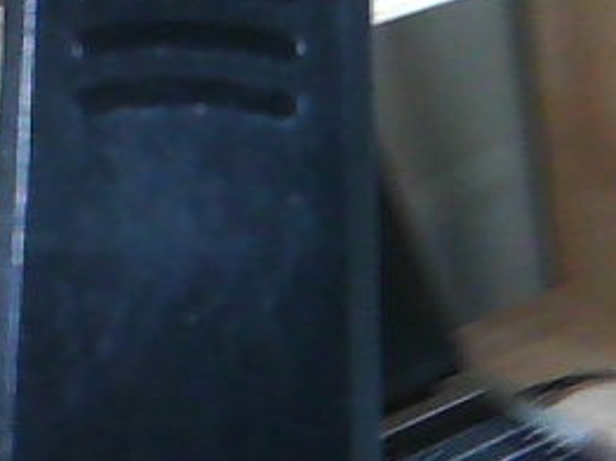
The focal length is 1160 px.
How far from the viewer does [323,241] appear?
0.307 ft

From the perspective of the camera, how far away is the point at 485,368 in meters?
0.837

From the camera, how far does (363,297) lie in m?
0.094

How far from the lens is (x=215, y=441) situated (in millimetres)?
91

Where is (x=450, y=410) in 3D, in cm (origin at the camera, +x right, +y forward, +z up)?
(8.9, 76.0, -11.5)

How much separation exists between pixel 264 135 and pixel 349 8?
1.3 cm

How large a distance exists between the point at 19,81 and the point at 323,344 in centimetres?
3.2

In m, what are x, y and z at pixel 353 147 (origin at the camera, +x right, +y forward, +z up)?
(0.004, 0.094, 0.007)

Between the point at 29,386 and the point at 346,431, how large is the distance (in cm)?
2.5

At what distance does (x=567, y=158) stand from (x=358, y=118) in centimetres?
81.5

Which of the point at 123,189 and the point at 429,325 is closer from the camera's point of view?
the point at 123,189

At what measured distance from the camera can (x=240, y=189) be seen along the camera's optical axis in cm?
9.3

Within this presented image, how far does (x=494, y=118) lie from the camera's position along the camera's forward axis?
3.008ft

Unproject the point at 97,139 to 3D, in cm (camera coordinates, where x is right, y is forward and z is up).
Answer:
(-1.7, 9.2, 0.7)

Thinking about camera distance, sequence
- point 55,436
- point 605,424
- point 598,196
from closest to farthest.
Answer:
point 55,436, point 605,424, point 598,196

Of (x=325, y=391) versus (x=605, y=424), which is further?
(x=605, y=424)

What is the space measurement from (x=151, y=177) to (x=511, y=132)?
85.0 cm

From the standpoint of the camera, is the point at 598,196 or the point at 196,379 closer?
the point at 196,379

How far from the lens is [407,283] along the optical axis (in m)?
0.799

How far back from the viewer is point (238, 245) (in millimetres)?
92

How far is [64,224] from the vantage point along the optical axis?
9.1cm

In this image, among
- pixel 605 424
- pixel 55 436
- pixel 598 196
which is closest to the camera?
pixel 55 436

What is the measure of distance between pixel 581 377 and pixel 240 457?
73.5cm
